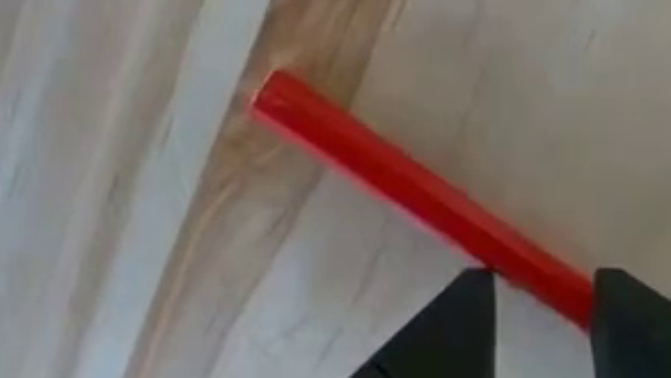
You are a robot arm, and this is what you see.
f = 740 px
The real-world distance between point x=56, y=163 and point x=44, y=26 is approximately 1.8 cm.
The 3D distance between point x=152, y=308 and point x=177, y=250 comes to 1.0 cm.
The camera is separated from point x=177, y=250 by 11.1 cm.
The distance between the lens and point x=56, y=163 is 10.9 cm.
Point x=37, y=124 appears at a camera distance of 10.8 cm.
